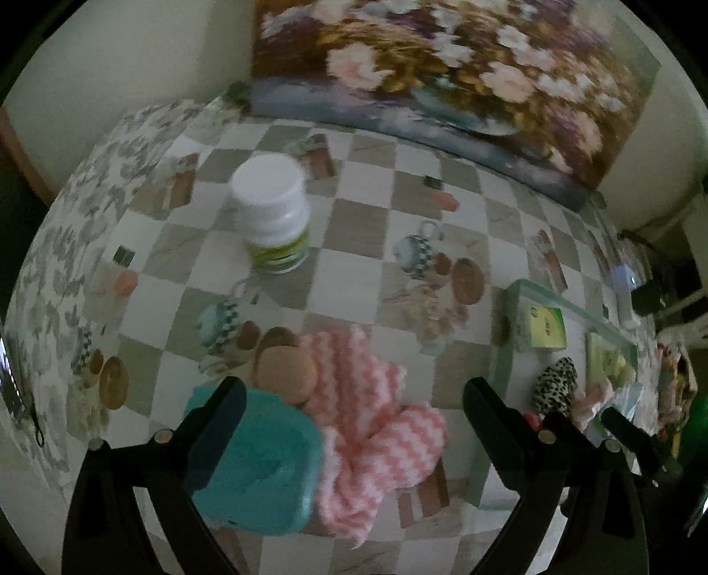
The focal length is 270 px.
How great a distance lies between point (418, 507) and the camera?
19.0cm

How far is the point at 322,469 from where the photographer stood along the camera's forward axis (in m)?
0.144

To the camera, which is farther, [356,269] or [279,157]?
[356,269]

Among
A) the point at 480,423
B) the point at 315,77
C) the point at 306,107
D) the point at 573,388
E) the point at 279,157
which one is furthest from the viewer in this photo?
the point at 306,107

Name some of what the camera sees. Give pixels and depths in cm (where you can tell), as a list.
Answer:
- tan round puff (287, 371): 20.9 cm
- green label (278, 254): 20.8 cm
- teal box (261, 464): 11.6 cm
- pink-and-white zigzag cloth (376, 424): 19.2 cm
- flower painting (442, 75)

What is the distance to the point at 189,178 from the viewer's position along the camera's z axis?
27.1cm

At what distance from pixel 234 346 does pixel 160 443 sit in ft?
0.542

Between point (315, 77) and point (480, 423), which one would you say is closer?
point (480, 423)

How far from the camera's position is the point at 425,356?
0.239m

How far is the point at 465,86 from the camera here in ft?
0.825

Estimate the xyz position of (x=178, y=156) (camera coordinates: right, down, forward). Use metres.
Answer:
(-0.233, -0.198, 0.269)

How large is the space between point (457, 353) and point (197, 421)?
0.228 meters

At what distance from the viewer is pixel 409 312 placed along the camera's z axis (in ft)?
0.826

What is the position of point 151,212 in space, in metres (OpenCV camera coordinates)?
(-0.238, -0.109, 0.243)

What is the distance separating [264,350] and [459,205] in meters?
0.277

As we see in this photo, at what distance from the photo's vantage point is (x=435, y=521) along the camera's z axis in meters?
0.185

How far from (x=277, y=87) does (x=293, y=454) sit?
1.412ft

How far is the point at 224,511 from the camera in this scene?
105 mm
